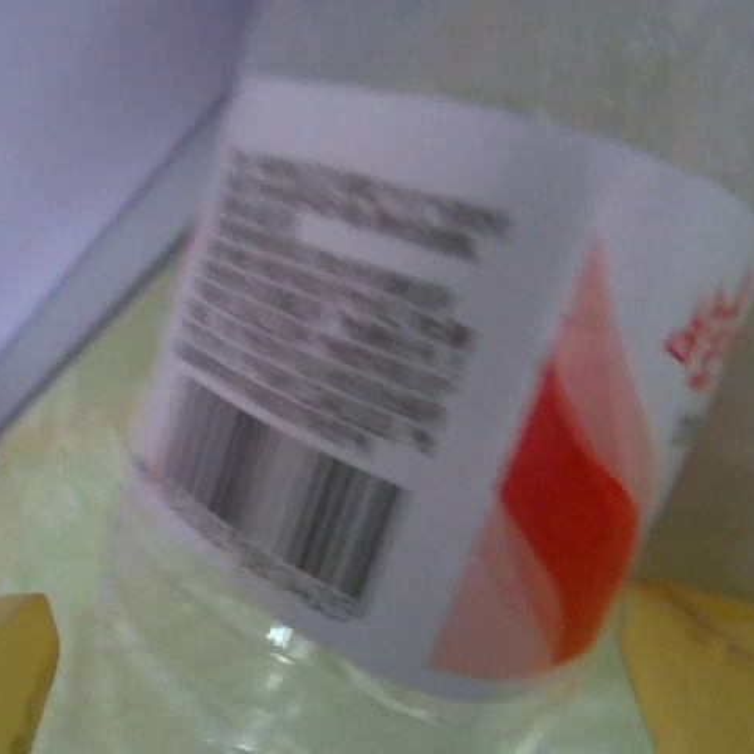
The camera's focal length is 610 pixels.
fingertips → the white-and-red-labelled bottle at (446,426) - 5.6 centimetres
